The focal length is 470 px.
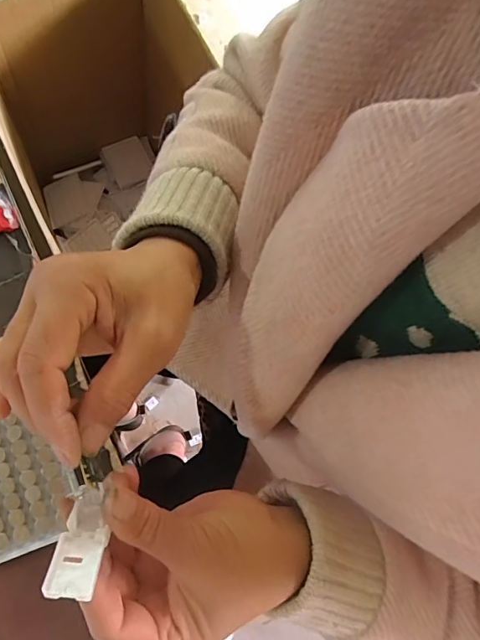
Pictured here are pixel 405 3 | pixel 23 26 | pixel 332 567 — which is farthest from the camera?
pixel 23 26

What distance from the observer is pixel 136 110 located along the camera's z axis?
1.089 metres

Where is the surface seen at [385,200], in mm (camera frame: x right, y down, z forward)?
(51, -43, 198)

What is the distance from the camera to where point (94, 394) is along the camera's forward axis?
197 millimetres

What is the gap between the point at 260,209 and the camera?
266 mm

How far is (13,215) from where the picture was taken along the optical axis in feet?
1.257

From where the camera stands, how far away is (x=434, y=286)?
0.224 meters

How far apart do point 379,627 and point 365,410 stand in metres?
0.120

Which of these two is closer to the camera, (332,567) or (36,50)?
(332,567)

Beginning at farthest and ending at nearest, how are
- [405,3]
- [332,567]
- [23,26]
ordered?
[23,26], [332,567], [405,3]

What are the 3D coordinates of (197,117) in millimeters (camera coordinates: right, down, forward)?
(-34, -133, 332)

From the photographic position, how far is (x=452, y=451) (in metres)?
0.221

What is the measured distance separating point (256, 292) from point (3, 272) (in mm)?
236

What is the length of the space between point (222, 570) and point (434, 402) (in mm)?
121

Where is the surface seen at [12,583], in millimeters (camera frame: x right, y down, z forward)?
(-167, 193, 303)

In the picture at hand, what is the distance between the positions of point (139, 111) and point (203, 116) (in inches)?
33.86

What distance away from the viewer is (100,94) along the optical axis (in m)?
1.006

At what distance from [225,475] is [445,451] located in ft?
1.308

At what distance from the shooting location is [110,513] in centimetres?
18.9

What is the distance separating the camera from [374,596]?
255mm

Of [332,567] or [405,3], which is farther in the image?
[332,567]

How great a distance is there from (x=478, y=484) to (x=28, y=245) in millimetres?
351
